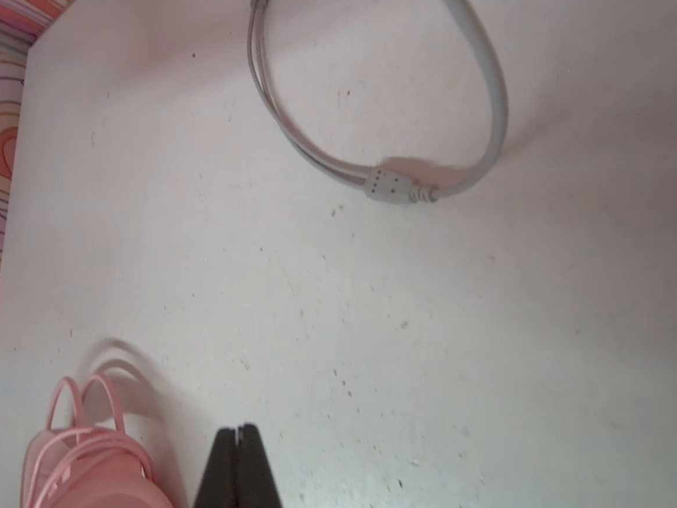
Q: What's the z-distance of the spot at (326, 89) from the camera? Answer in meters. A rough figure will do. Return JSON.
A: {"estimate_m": 0.22}
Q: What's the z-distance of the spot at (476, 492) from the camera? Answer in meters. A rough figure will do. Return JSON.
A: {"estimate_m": 0.18}
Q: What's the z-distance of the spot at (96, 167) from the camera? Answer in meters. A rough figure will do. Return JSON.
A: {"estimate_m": 0.37}
